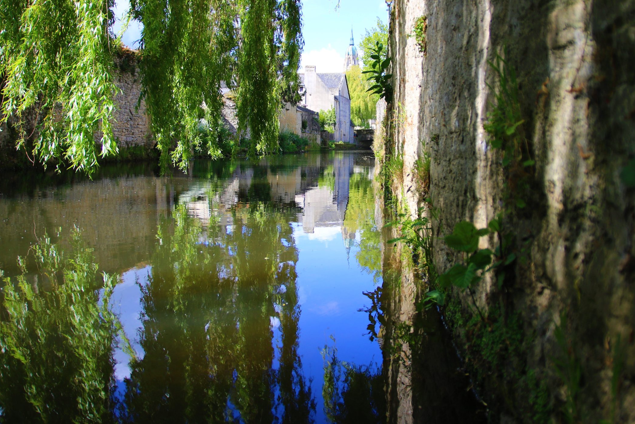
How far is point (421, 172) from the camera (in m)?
4.04
